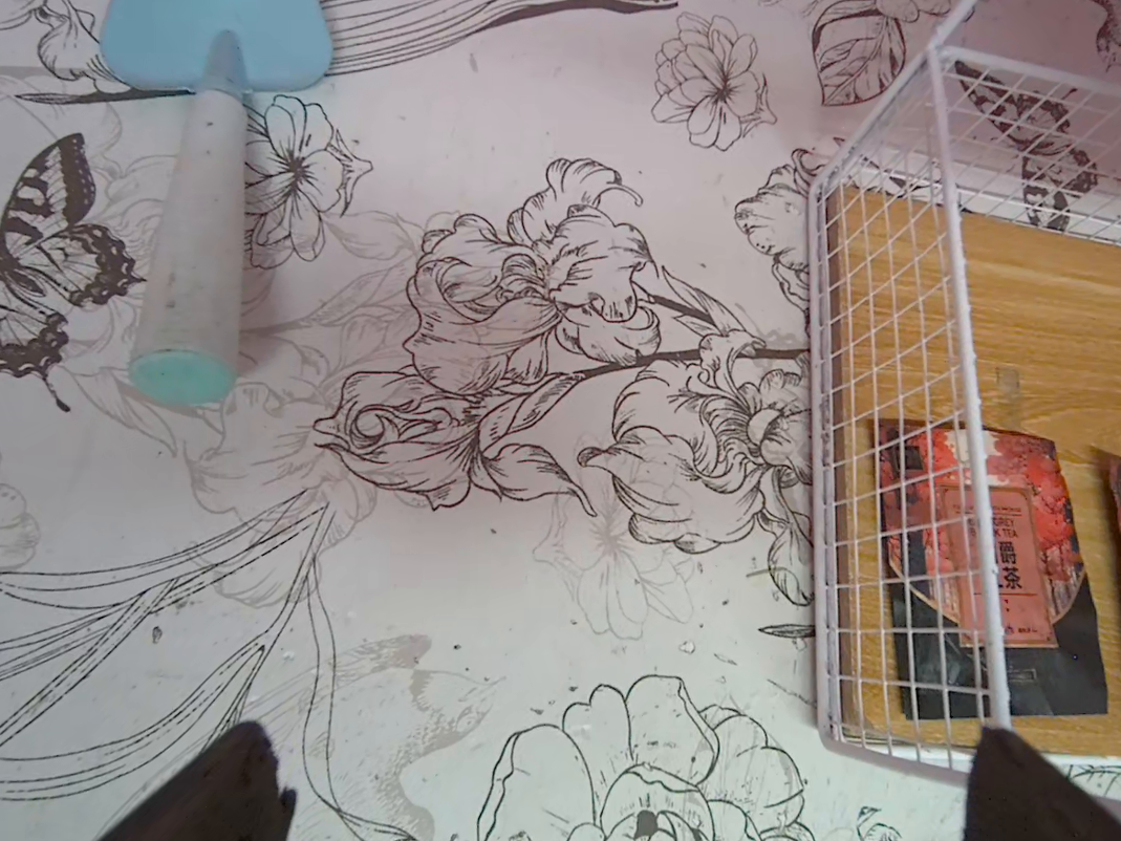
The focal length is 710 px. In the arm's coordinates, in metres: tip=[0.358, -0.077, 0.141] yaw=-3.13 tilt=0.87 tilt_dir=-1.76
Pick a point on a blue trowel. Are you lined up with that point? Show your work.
Blue trowel: pixel (207, 24)
Spot straight below the gripper: (527, 709)
Gap right in the image ~ -0.125 m
Gap up in the image ~ 0.207 m
Image right, in the arm's axes = (cos(yaw), sin(yaw)) = (cos(-3.13), sin(-3.13)) = (-1.000, -0.012)
Image up, in the arm's axes = (-sin(yaw), cos(yaw)) = (0.012, -1.000)
Move = gap right * image right + gap up * image up = -0.125 * (-1.000, -0.012) + 0.207 * (0.012, -1.000) = (0.127, -0.205) m
Target = tip + move = (0.358, -0.077) + (0.127, -0.205) = (0.485, -0.282) m
Length of the move = sqrt(0.127**2 + (-0.205)**2) = 0.241 m
Lined up (within 0.02 m)? 0.241 >= 0.02, so no
